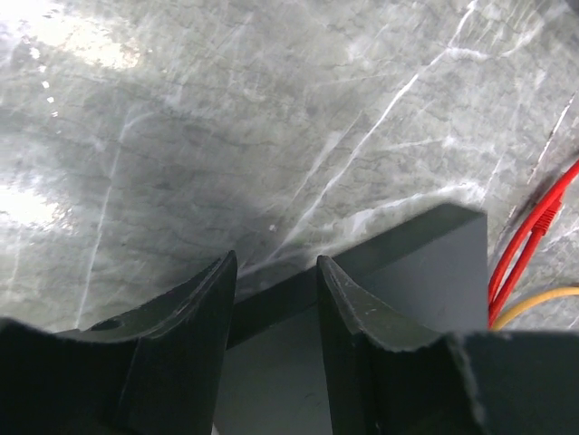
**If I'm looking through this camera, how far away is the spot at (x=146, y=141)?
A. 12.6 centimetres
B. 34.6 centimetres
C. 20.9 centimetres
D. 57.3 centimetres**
A.

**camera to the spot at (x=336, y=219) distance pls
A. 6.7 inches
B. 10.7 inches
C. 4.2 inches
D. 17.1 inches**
A.

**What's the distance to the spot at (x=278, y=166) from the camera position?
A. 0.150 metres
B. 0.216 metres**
A.

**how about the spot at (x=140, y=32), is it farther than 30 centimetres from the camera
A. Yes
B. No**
B.

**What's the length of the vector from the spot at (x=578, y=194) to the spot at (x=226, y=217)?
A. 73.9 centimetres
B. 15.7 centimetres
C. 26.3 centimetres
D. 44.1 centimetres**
C.

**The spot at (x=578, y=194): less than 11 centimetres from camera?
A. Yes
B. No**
B.

